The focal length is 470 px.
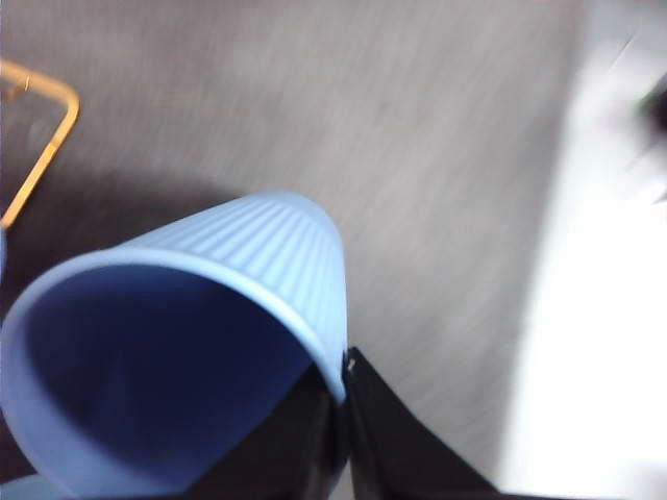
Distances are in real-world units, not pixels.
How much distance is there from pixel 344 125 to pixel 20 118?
0.185m

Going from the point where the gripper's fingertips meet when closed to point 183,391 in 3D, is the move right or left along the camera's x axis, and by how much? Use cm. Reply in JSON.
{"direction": "left", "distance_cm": 5.0}

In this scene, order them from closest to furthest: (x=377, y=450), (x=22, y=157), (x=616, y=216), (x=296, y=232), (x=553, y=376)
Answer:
(x=377, y=450) < (x=296, y=232) < (x=22, y=157) < (x=553, y=376) < (x=616, y=216)

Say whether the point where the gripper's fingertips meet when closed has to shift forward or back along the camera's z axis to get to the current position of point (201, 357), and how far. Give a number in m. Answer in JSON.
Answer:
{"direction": "forward", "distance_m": 0.042}

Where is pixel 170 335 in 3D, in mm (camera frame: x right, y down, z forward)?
(-57, 29, 159)

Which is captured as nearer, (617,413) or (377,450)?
(377,450)

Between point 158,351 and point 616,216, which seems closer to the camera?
point 158,351

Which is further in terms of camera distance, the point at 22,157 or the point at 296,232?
the point at 22,157

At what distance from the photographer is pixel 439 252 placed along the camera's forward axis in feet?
0.960

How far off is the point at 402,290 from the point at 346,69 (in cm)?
15.4

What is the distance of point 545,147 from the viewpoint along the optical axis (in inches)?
13.05

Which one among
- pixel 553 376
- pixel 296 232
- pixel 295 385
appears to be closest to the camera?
pixel 295 385

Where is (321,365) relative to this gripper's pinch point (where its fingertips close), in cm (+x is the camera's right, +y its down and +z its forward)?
(-0.5, -0.7, -3.0)

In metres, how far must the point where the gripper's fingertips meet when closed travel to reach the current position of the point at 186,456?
0.049

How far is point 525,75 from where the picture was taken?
34.8cm

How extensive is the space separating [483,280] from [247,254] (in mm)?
223

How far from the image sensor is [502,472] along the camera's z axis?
26.1 centimetres

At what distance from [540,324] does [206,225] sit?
24.3 cm

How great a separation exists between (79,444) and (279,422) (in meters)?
0.058

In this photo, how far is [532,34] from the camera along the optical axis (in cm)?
36.3

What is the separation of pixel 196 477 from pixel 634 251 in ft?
1.021

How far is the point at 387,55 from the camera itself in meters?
0.329

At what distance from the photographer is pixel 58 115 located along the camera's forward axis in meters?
0.269

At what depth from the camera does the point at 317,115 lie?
0.995 ft

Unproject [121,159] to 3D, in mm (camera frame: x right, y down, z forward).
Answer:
(-124, -51, 269)

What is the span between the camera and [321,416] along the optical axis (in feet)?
0.292

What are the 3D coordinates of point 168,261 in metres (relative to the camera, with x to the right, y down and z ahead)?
(-0.031, 0.002, 0.085)
